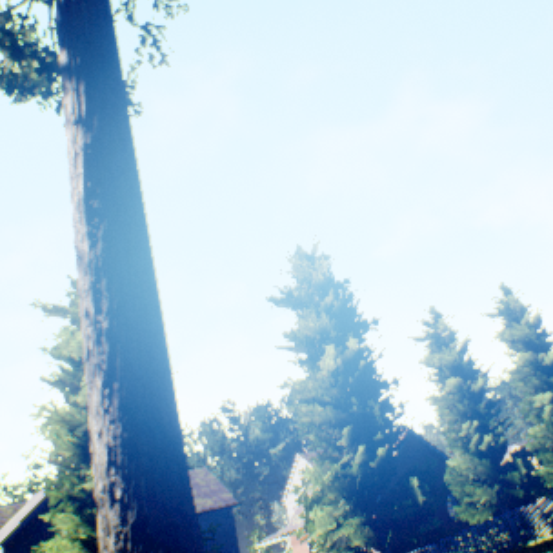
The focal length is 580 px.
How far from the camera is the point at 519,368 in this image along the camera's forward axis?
3314 centimetres

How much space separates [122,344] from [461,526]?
4560cm

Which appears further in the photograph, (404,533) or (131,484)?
(404,533)

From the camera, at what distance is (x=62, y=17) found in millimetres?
5422

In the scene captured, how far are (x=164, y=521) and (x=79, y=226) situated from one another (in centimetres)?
224

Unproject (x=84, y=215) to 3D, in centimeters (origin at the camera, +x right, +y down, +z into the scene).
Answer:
(-147, -50, 471)

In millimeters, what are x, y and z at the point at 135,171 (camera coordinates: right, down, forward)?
(-1179, -923, 5082)

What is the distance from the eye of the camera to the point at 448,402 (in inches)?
1097

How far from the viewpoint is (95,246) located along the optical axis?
460 cm

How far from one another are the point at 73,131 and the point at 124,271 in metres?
1.37

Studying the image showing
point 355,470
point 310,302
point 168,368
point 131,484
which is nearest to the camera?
point 131,484

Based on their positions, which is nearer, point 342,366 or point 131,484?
point 131,484

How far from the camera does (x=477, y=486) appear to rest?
2577 centimetres

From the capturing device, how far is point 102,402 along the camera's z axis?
424cm

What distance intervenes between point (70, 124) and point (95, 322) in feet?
5.90

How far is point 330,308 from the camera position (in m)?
24.6

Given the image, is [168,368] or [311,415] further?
[311,415]

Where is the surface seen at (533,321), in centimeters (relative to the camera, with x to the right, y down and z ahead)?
(1522, 252, 3314)

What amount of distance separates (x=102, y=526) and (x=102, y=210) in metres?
2.22

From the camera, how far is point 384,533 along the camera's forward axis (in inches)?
889

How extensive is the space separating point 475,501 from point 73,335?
64.1ft

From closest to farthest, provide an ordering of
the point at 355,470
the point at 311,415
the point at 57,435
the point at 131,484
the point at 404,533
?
the point at 131,484, the point at 57,435, the point at 404,533, the point at 355,470, the point at 311,415

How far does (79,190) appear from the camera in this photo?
15.8 ft
